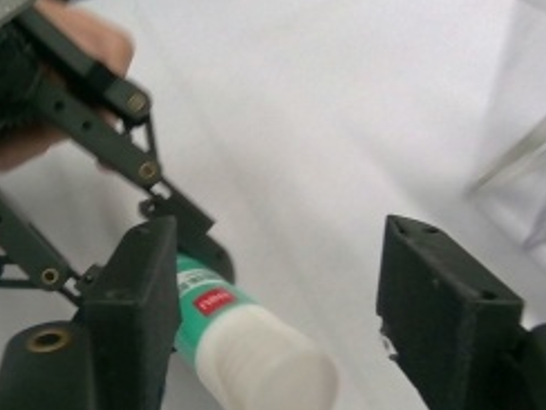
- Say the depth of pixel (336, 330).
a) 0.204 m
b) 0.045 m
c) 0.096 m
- a
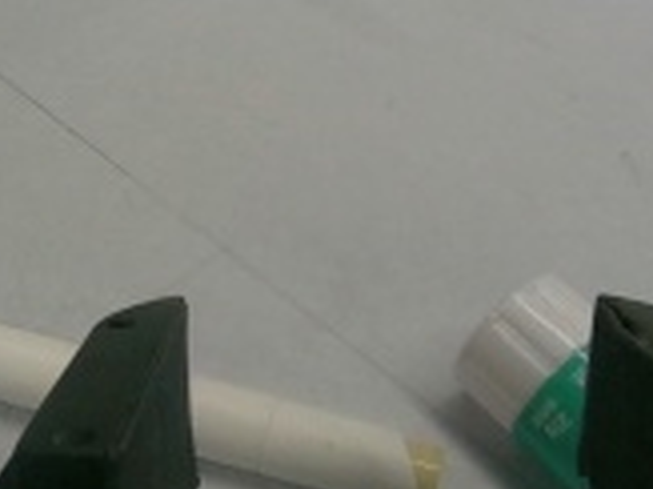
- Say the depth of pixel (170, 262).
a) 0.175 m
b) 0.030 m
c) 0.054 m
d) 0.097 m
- a
